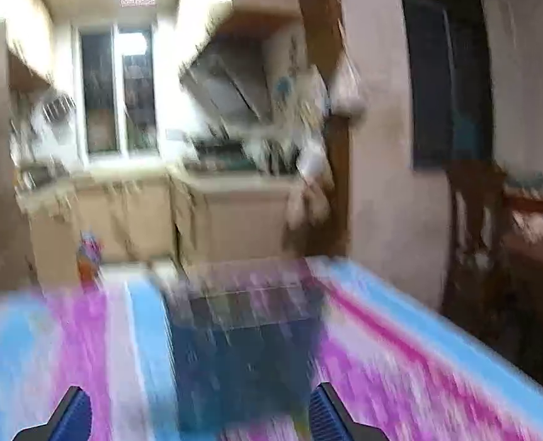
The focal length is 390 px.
Q1. Looking at this photo, is the surface at <106, 21> or the surface at <438, 370> farther from where the picture was taken?
A1. surface at <106, 21>

Q2. Does the gap between the lens and the surface at <166, 12> exceed 6 m? Reply YES or NO.
A2. NO

Q3. Is the surface at <454, 77> less than 5 m away from where the picture was taken? Reply YES or NO.
A3. YES

Q4. What's the 3D distance the surface at <166, 12> to the surface at <351, 79> (metres)? Leave out the unit.
A4. 2.54

Q5. Please report how much more distance separates the camera from the surface at <66, 60> than from the surface at <351, 79>. Use metres. Leave out the unit.
A5. 1.48

Q6. Report the depth value at the surface at <307, 97>. Use metres. Leave out the unit.
A6. 1.71

Q7. Please estimate how far the surface at <307, 97> lies from the surface at <438, 370>. Use metres. Leave out the unit.
A7. 1.46

